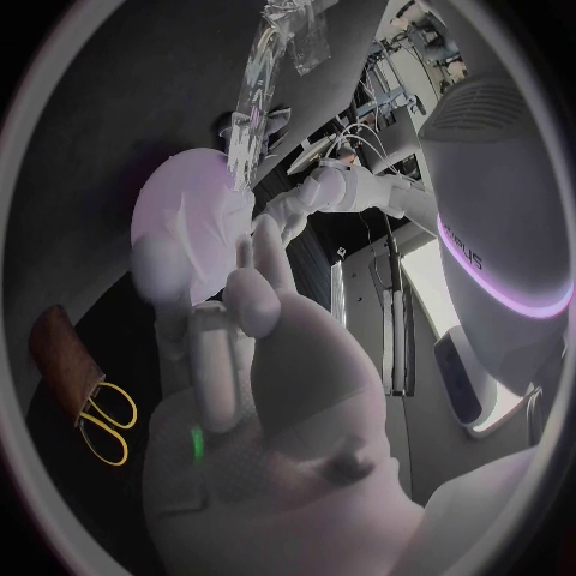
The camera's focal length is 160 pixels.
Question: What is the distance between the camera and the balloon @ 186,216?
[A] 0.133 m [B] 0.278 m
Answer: [A] 0.133 m

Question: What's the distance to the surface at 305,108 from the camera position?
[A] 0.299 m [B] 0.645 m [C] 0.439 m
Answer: [A] 0.299 m

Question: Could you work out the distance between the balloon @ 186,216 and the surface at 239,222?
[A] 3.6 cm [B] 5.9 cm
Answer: [B] 5.9 cm

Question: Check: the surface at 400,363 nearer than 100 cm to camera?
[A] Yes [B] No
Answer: [A] Yes

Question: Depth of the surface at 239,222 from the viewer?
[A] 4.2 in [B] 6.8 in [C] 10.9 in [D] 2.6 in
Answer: [B] 6.8 in

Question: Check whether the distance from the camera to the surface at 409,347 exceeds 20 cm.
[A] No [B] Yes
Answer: [B] Yes

